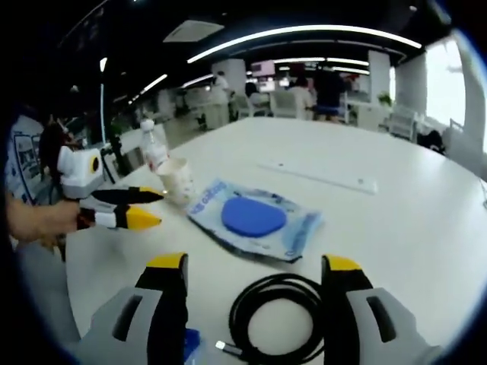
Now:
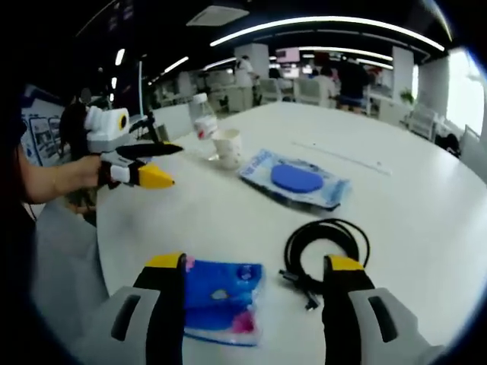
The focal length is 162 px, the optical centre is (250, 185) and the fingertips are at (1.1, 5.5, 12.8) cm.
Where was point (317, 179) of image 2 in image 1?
[279, 214]
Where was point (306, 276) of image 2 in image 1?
[253, 349]
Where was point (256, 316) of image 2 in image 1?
out of view
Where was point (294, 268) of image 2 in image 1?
[238, 337]
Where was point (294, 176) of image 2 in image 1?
[249, 214]
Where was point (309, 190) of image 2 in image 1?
[266, 232]
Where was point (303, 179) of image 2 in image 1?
[260, 217]
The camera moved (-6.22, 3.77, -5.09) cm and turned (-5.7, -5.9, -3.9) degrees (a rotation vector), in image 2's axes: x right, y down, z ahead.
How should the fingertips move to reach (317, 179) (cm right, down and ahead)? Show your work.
Same point in image 1: (279, 214)
Lens distortion: too large to triangulate
Depth by eye: about 29.0 cm
Right of the camera: about 12.7 cm
Down from the camera: about -1.2 cm
From the fingertips = (right, down, depth) - fingertips = (12.7, -1.2, 29.0) - (1.1, 5.5, 12.8) = (11.6, -6.7, 16.2) cm
If I closed now, would that point be between the fingertips? no
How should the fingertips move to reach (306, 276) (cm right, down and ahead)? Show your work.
Same point in image 1: (253, 349)
Lens distortion: too large to triangulate
Depth by eye: about 15.3 cm
Right of the camera: about 6.2 cm
Down from the camera: about 10.2 cm
From the fingertips = (right, down, depth) - fingertips = (6.2, 10.2, 15.3) - (1.1, 5.5, 12.8) = (5.1, 4.7, 2.5) cm
If I closed now, would that point be between the fingertips? no
